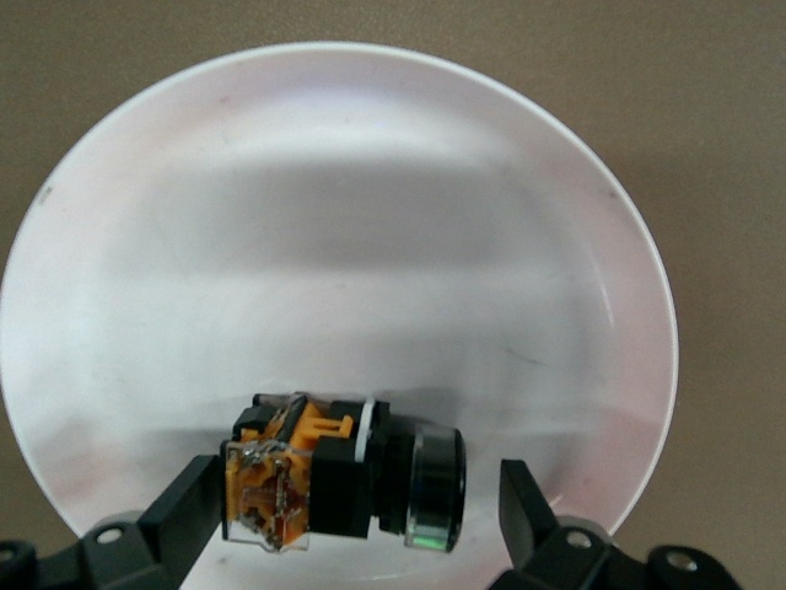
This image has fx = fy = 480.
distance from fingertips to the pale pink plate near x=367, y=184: 9.6 centimetres
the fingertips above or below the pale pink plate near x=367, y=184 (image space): below
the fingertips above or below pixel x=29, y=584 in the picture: above
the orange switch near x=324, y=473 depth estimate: 12.7 centimetres
